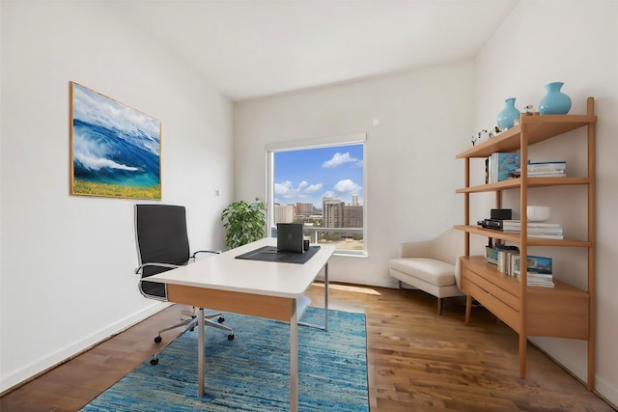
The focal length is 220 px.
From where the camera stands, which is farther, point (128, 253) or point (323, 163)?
point (323, 163)

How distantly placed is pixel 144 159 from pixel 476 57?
13.1 feet

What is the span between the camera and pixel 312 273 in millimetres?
1274

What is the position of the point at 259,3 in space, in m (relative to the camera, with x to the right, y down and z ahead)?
(-0.44, -1.79, 1.98)

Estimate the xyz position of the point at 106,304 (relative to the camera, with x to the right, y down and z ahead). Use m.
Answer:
(-1.77, 0.86, 1.96)

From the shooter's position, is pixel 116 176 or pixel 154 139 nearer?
pixel 116 176

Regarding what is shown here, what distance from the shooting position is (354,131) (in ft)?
10.7

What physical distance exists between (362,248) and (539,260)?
76.8 inches

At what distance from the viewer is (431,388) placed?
1.41m

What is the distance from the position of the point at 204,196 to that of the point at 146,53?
1.69 metres

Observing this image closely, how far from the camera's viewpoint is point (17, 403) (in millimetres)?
1292

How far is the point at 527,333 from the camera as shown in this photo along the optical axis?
1437mm

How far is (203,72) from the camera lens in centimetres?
304

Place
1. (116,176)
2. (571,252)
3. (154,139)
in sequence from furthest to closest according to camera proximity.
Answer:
1. (154,139)
2. (116,176)
3. (571,252)

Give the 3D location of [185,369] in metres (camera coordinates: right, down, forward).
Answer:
(-0.87, 1.15, 1.58)

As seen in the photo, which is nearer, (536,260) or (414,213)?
(536,260)

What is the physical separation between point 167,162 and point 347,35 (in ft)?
7.93

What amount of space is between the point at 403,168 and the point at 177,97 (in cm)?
303

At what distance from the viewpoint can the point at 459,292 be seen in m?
2.36

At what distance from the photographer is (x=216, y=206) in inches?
136

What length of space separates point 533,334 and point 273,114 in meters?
3.79

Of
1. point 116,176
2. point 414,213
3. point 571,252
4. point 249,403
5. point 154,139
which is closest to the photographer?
point 249,403

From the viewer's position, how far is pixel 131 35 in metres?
2.18
